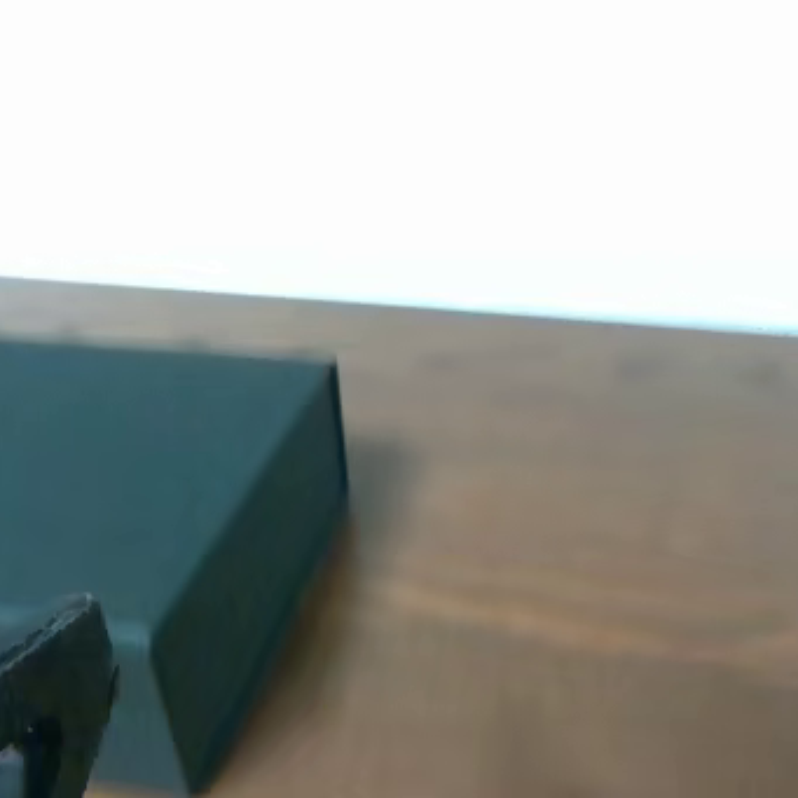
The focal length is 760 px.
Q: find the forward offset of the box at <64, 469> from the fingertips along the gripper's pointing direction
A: Roughly 180 millimetres ahead of the tips.
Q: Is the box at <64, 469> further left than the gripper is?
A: yep
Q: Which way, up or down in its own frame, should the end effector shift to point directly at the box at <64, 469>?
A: Move down.
